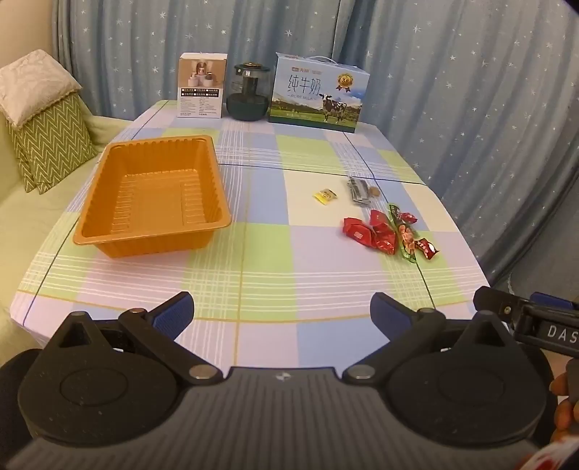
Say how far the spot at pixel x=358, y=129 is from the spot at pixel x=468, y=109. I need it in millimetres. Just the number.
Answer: 513
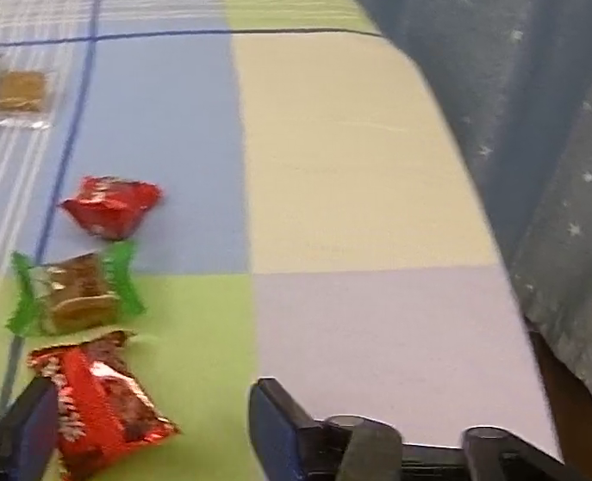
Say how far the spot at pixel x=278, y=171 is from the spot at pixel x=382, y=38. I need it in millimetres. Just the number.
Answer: 144
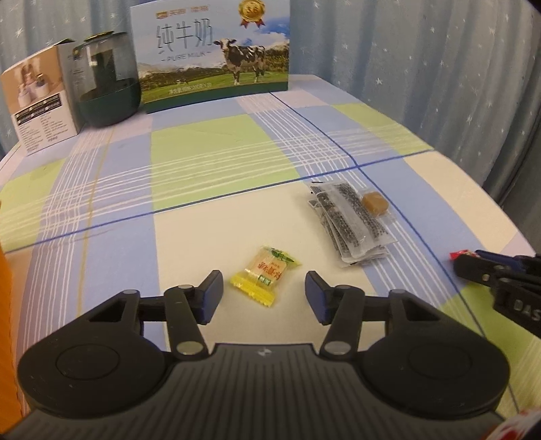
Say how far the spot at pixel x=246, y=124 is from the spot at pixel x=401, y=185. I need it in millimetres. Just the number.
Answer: 217
